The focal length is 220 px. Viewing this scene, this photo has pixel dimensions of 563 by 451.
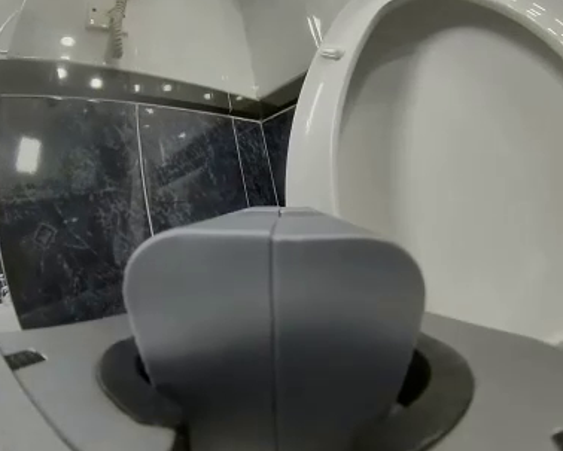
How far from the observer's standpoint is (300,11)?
409 mm

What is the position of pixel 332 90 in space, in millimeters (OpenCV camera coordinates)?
(51, -130, 188)

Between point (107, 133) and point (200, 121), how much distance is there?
0.192m

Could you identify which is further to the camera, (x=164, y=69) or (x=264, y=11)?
(x=264, y=11)

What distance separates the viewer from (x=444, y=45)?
15.2 cm

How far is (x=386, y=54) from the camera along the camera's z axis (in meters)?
0.180

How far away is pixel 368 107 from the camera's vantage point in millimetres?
193

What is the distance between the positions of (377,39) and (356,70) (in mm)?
47

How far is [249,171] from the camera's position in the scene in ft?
1.752

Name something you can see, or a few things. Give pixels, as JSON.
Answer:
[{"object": "raised seat", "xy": [505, 185]}]

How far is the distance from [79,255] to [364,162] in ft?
1.284

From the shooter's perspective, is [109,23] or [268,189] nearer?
[109,23]

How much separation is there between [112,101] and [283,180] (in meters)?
0.422

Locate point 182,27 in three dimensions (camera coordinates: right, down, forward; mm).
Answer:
(-241, -454, 375)

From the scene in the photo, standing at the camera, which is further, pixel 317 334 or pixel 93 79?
pixel 93 79

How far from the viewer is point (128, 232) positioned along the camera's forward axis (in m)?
0.324

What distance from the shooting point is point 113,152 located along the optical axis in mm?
301

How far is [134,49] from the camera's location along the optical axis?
0.304 m
